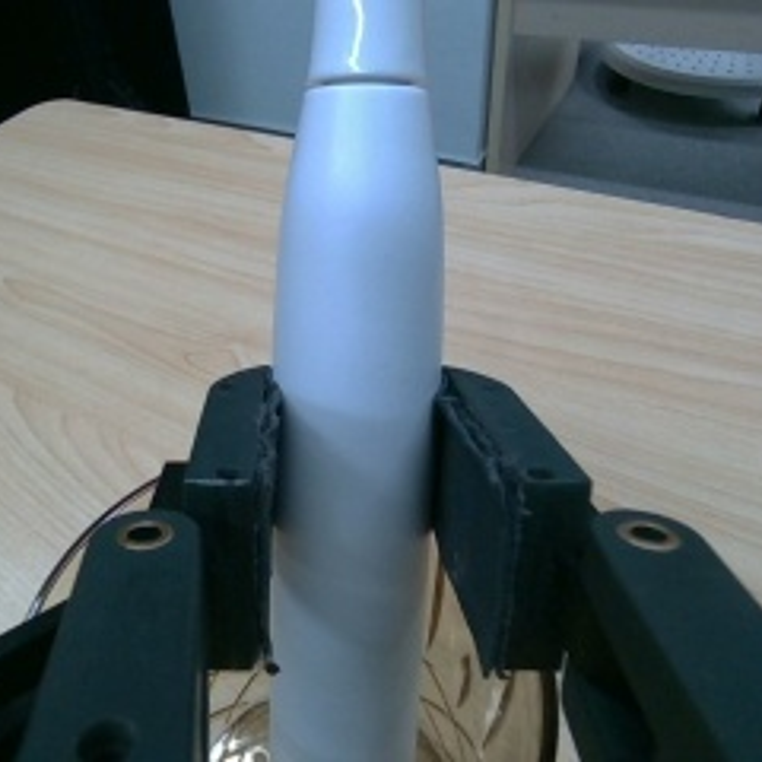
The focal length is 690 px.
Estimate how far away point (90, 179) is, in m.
0.415
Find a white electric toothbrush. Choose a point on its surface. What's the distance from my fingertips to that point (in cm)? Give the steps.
Where the fingertips would meet: pixel (348, 433), depth ~ 11.2 cm
White electric toothbrush: pixel (363, 239), depth ~ 8.9 cm
Ahead = object depth - fingertip depth = 8.9 - 11.2 = -2.3 cm
Right of the fingertips ~ 0.0 cm
Down from the fingertips ~ -2.7 cm
Straight-line distance = sqrt(ahead**2 + right**2 + down**2) = sqrt((-2.3)**2 + 0.0**2 + (-2.7)**2) = 3.5 cm
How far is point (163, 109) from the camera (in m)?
1.437
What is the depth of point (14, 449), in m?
0.266
